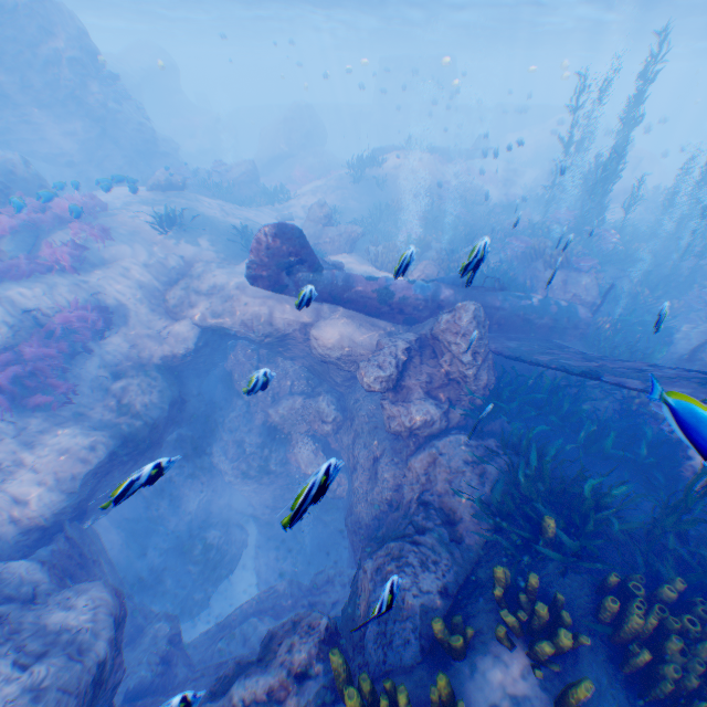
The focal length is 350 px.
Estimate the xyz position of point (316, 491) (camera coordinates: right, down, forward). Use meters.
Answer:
(-0.30, 1.11, 2.87)

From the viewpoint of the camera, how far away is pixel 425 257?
17406 mm

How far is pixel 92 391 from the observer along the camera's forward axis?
10211 mm

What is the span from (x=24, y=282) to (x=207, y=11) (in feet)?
123

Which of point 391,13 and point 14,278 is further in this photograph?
point 391,13

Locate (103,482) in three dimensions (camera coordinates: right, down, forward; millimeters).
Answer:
(-6110, 3143, 8633)

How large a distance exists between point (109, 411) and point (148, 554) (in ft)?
23.9

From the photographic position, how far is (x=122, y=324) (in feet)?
38.9

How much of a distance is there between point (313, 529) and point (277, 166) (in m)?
29.6

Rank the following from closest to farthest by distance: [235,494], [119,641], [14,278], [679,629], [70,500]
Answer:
[679,629] → [119,641] → [70,500] → [14,278] → [235,494]

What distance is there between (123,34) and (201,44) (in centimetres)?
1082

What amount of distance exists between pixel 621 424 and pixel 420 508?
214 inches

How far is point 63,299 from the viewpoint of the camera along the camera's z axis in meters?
11.1

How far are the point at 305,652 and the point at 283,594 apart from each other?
697cm

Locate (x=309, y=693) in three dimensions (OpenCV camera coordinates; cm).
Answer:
(-55, 431, 448)

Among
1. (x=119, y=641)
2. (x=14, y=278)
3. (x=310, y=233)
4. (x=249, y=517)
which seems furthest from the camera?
(x=249, y=517)

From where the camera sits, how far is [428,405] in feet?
28.0

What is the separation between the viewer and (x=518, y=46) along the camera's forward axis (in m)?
45.2

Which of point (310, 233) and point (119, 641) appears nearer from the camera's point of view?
point (119, 641)

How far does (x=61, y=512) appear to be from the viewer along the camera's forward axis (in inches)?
297

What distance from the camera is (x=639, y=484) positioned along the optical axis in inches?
282

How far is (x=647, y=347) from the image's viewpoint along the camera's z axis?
1116 cm

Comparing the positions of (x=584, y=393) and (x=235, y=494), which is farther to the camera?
(x=235, y=494)
